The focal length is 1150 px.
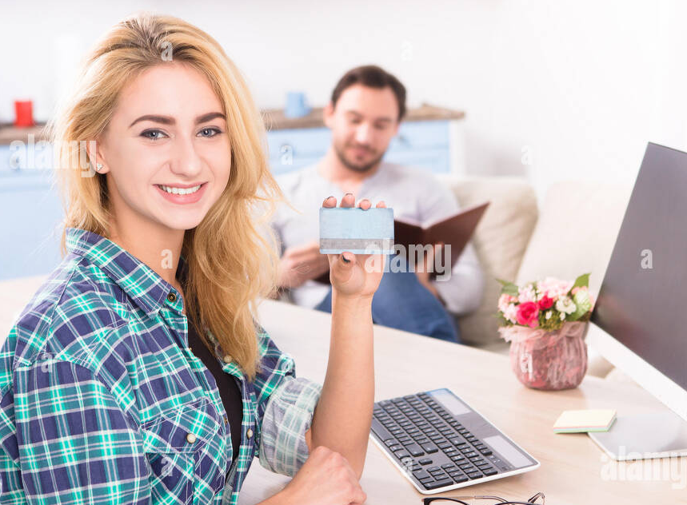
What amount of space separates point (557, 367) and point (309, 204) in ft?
5.11

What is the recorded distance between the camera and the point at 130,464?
123cm

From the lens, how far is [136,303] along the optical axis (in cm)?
139

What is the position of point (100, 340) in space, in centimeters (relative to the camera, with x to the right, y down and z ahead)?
(-27, 10, 129)

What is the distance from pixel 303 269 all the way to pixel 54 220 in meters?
1.78

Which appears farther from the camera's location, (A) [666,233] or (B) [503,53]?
(B) [503,53]

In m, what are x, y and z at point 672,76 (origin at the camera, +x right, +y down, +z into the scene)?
(1.13, -0.61, 3.91)

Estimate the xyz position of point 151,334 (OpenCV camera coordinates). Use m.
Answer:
(-0.23, 0.10, 1.37)

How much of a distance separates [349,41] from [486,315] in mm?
2647

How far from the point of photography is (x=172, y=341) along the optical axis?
1.40 metres

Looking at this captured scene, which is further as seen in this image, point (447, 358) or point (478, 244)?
point (478, 244)

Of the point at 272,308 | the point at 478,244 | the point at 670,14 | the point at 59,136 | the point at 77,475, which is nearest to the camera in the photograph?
the point at 77,475

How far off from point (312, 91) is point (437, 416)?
3.81 m

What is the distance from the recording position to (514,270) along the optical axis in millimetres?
3174

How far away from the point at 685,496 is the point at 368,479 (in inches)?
16.5

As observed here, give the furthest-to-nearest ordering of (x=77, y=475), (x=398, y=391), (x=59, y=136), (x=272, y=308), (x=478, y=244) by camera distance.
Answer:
(x=478, y=244) → (x=272, y=308) → (x=398, y=391) → (x=59, y=136) → (x=77, y=475)

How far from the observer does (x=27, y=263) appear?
451 centimetres

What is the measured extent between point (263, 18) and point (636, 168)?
1839mm

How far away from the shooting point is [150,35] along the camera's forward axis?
4.74 feet

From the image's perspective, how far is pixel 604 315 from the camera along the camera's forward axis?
1.82 metres

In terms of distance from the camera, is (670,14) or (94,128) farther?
(670,14)

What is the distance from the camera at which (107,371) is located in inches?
50.7

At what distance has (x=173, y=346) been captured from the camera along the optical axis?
1388 millimetres
